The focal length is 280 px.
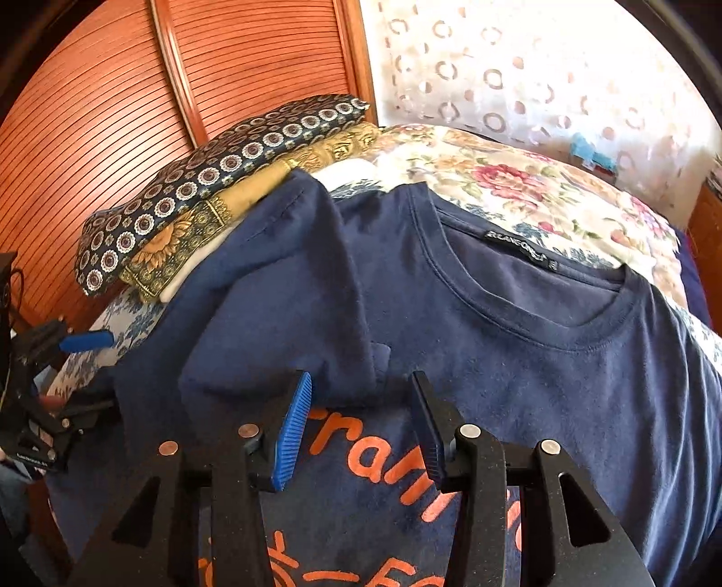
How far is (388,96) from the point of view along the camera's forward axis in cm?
155.3

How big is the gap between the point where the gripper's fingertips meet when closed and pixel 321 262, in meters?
0.064

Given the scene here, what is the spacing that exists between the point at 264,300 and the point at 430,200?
115 millimetres

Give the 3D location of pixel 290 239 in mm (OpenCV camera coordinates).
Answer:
(-38, -39, 151)

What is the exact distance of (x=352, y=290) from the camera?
0.421 ft

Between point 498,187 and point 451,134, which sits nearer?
point 498,187

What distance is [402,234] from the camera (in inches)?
6.02

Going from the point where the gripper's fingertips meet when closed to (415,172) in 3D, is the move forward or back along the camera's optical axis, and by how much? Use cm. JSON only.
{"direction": "forward", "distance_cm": 61.8}

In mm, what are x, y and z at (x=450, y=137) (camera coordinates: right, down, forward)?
(368, -684, 932)

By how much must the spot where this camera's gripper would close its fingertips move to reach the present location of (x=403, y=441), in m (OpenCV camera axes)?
(0.016, 0.015, -0.030)

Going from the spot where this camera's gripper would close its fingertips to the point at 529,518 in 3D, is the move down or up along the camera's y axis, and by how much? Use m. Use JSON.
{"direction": "down", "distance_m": 0.019}

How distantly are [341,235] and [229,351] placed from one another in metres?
0.081

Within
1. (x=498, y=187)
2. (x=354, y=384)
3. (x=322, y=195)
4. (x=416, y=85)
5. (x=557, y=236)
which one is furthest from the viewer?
(x=416, y=85)

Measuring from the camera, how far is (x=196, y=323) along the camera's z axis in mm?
134

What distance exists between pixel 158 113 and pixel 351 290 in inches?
29.57

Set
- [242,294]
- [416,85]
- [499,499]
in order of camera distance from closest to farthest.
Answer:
[499,499] < [242,294] < [416,85]

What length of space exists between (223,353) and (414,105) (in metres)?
2.025

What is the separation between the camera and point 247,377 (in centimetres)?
11.3

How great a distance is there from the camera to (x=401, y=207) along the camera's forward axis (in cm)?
16.3

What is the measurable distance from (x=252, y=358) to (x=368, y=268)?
71mm

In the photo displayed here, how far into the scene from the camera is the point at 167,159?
0.522m

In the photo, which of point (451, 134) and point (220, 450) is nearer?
point (220, 450)

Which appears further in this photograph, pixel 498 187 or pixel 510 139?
pixel 510 139

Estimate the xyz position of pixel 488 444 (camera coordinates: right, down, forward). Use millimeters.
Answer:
(37, 39, 67)

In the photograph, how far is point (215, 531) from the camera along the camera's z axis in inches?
1.55

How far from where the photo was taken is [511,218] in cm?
57.3

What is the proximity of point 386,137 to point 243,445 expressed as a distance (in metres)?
1.115
